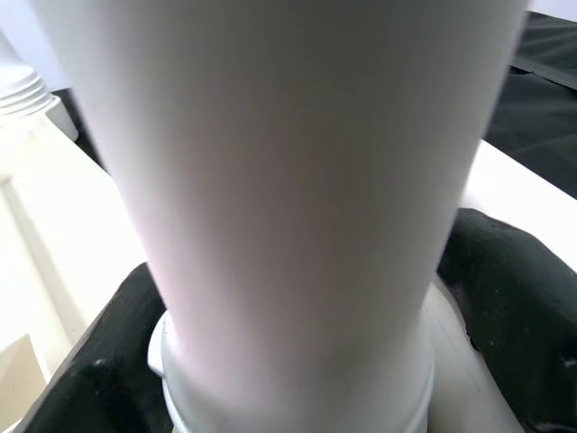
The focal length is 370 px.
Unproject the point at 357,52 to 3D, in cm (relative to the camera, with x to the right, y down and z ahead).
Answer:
(0.7, -1.6, 3.7)

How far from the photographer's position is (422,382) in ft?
0.21

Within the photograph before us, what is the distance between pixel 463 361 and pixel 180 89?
68 millimetres

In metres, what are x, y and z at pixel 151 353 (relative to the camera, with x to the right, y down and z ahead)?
(-0.023, 0.024, 0.062)

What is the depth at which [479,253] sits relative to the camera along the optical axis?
7.0 cm

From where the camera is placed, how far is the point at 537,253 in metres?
0.06

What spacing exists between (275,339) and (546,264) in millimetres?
47

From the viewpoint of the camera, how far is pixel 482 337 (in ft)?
0.22

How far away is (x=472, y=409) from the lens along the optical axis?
6.5cm

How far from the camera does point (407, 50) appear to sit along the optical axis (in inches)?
1.49

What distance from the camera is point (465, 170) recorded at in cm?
5.1

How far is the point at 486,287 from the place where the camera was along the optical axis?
0.220 ft

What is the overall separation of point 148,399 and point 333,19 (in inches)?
2.47

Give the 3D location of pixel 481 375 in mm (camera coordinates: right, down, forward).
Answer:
(36, 30, 67)

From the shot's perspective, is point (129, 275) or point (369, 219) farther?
point (129, 275)

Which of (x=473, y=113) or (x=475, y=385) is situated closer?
(x=473, y=113)

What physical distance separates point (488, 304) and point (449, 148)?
0.04 metres

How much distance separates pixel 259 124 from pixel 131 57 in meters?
0.02

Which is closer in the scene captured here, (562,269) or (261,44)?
(261,44)

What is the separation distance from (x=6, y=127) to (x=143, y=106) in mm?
251

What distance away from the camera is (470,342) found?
0.232 ft
